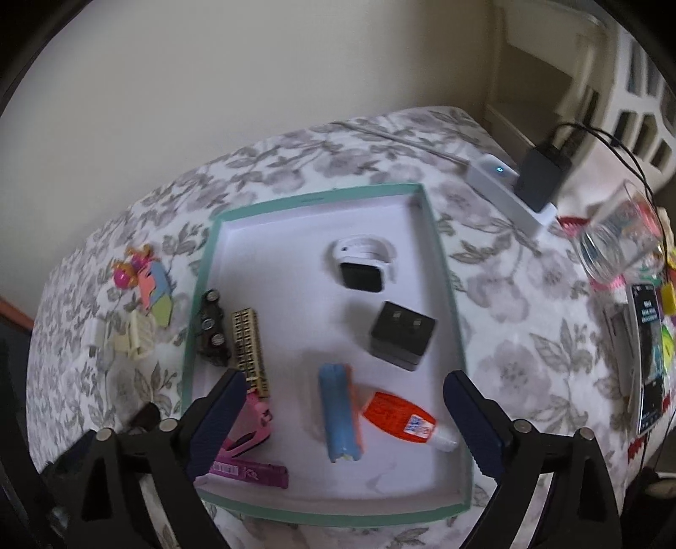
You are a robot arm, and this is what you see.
How far from the white smartwatch @ x=363, y=266 is the black toy car @ x=211, y=330? 139 mm
How far from the teal-rimmed tray @ x=321, y=194 is the gold patterned bar @ x=249, y=346? 167 mm
How far from the orange glue bottle @ x=402, y=418 is the black charger @ x=402, y=334? 62 mm
How far from the white power strip @ x=511, y=194 is the purple lighter @ x=249, y=469? 366 mm
Give the depth of the black charger relative to the camera. 159 mm
What distance separates the orange glue bottle from the camera? 165 mm
